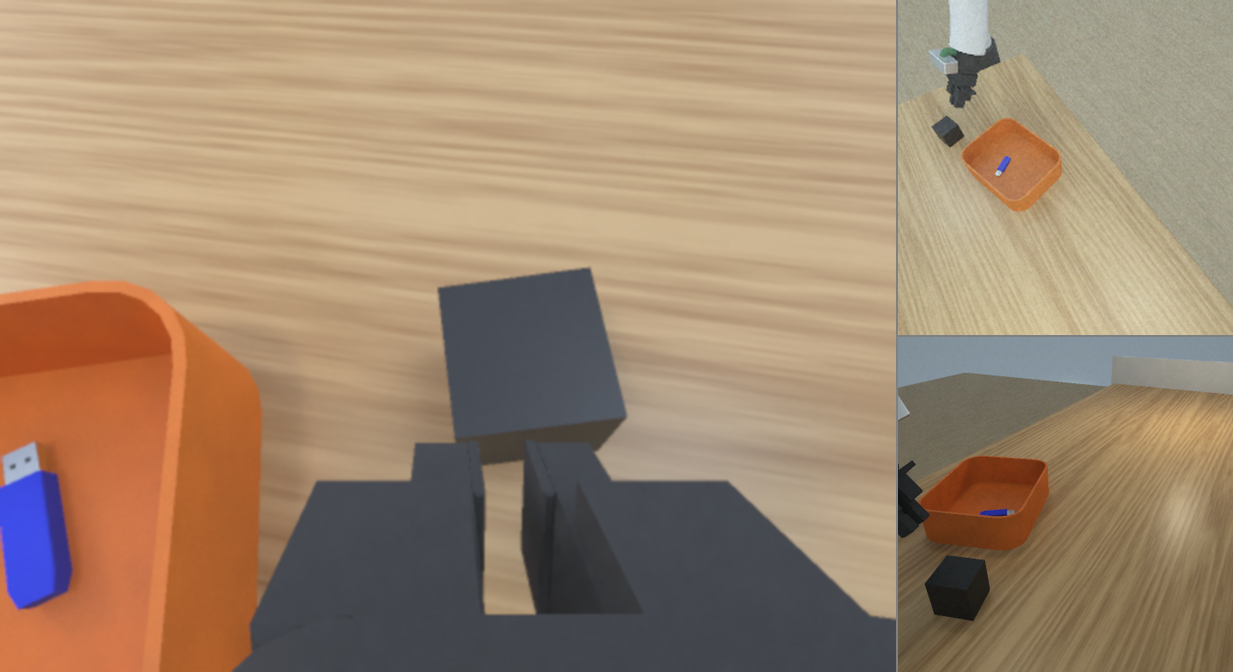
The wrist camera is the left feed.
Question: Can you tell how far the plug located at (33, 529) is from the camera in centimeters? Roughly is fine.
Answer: 17 centimeters.

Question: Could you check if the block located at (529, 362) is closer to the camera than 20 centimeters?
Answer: Yes.

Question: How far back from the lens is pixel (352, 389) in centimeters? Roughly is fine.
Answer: 20 centimeters.

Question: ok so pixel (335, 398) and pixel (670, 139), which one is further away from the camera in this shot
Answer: Pixel (670, 139).

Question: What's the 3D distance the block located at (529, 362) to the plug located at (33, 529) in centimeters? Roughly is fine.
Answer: 17 centimeters.

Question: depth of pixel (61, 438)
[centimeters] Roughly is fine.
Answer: 20 centimeters.

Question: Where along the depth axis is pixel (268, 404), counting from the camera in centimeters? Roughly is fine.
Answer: 20 centimeters.

